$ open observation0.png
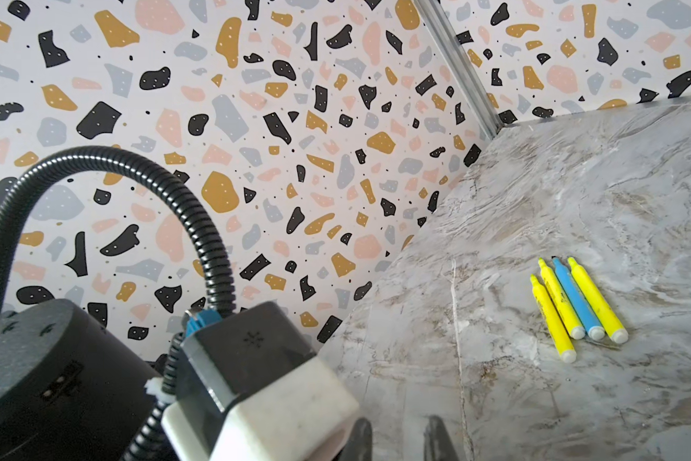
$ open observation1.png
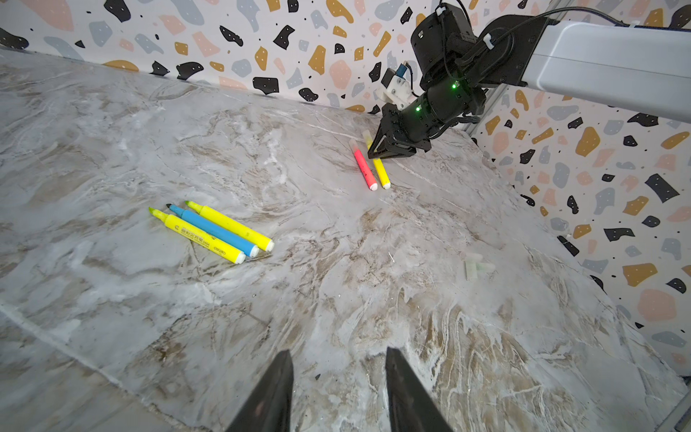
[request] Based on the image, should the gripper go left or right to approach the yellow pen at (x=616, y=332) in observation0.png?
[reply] Right.
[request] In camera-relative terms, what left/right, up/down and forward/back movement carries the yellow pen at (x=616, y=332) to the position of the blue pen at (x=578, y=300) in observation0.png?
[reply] Left 0.5 in / up 0.8 in / forward 1.8 in.
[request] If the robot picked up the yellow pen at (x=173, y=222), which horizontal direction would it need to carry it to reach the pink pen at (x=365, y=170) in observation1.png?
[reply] Right.
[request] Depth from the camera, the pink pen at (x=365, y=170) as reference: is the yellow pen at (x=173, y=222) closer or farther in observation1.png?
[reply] Closer.
